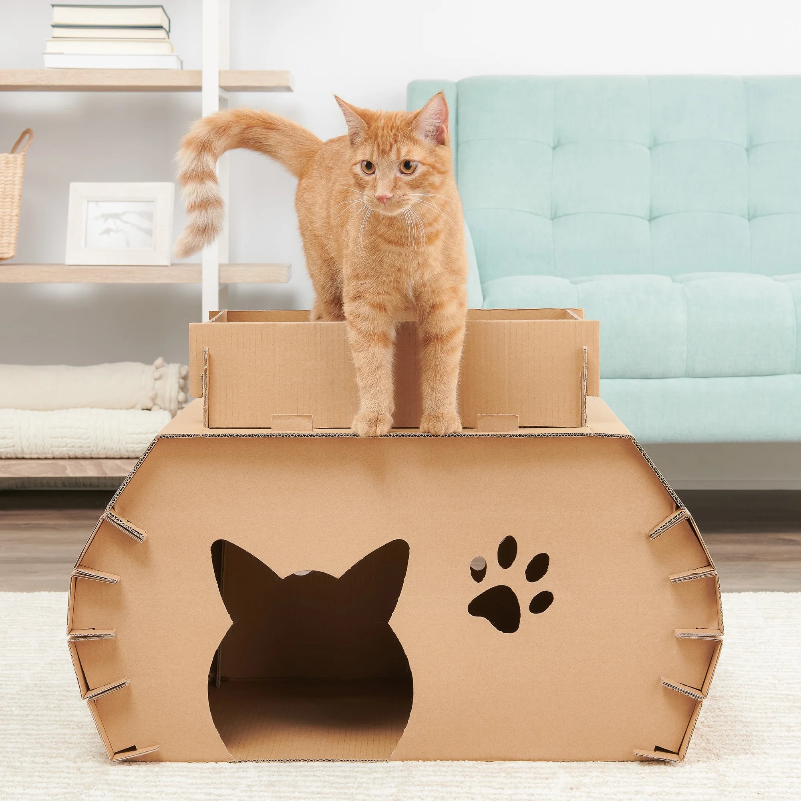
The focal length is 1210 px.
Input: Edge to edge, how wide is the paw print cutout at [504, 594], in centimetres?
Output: 8.2 cm
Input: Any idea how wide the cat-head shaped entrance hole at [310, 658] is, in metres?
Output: 0.206 m
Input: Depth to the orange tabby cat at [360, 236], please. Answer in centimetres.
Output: 116.2 cm
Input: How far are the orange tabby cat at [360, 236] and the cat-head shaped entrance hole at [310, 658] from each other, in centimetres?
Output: 47.8 cm
